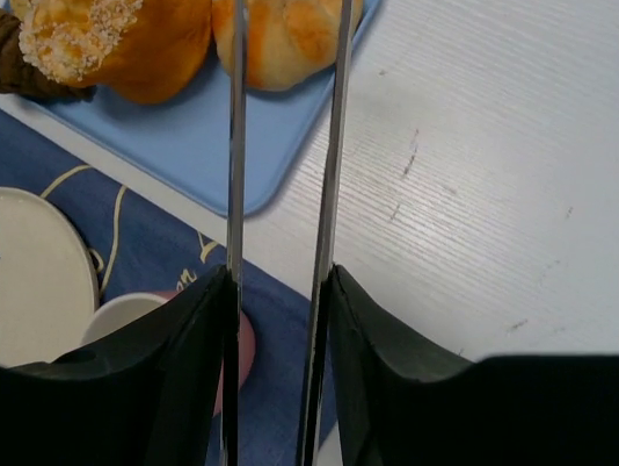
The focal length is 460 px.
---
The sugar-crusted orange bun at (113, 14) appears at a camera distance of 0.261 m.
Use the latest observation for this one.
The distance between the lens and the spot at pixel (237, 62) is 0.309 m.
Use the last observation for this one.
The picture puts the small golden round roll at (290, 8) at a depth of 0.297 m.
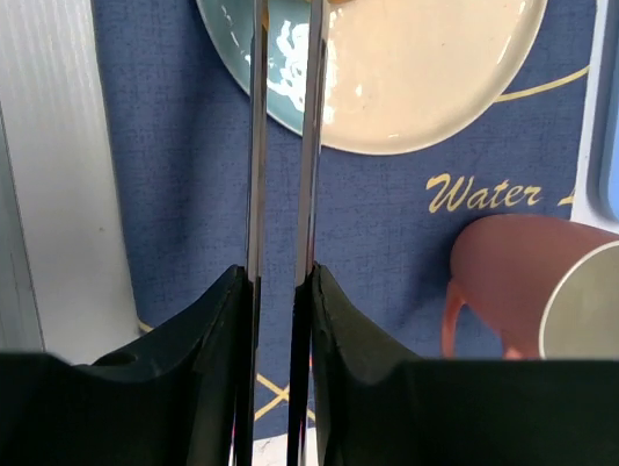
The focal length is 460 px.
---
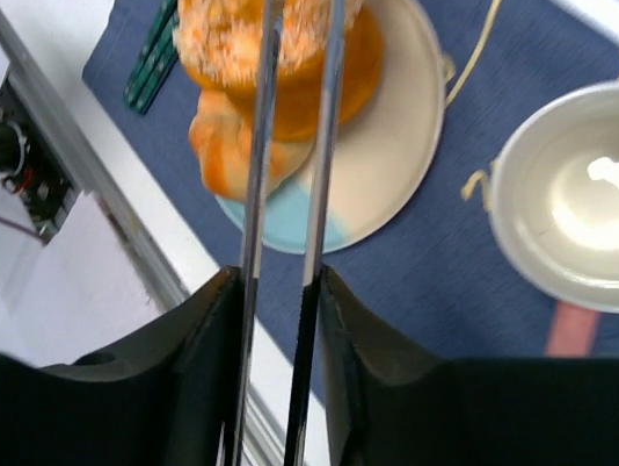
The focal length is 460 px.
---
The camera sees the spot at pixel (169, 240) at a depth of 0.441 m.
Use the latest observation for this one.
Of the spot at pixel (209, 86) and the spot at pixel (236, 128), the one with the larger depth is the spot at pixel (236, 128).
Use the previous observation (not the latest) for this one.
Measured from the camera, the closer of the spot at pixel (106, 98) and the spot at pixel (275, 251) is the spot at pixel (106, 98).
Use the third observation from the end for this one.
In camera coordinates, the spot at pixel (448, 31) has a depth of 0.319 m.
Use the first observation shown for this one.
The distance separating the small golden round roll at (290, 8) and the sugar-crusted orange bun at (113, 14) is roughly 0.111 m.
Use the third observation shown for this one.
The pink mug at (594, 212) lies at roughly 0.237 m from the camera.
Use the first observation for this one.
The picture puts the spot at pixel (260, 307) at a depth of 0.324 m.
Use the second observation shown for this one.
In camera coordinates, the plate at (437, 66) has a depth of 0.269 m.
